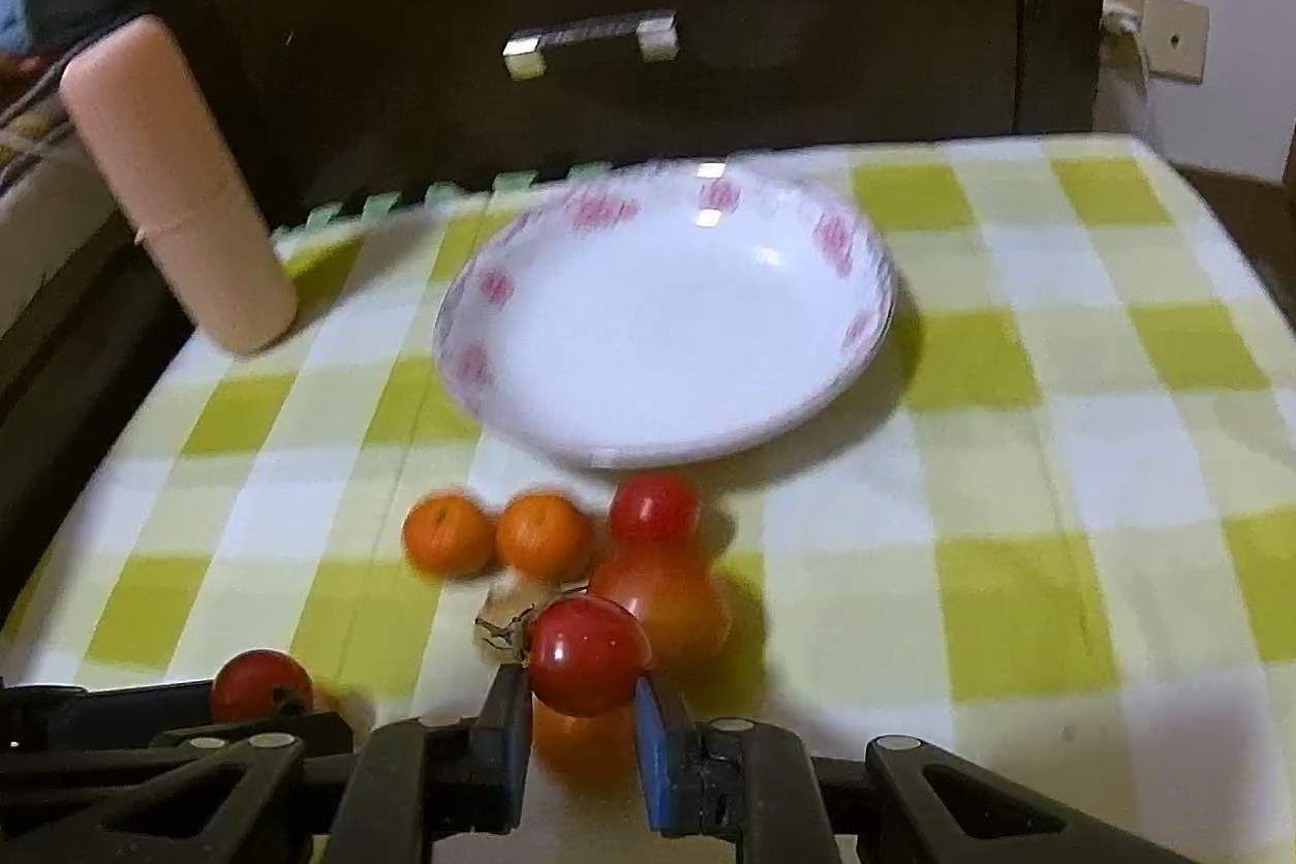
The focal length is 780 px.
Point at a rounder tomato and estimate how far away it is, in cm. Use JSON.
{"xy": [671, 590], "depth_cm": 20.4}
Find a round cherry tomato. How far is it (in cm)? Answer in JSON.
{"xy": [590, 655], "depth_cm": 13.5}
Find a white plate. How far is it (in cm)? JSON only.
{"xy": [659, 314], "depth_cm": 31.6}
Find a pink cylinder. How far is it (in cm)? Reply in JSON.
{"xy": [131, 95], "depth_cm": 25.9}
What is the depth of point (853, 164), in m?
0.35
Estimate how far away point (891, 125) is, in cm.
35.0
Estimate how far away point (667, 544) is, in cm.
22.9
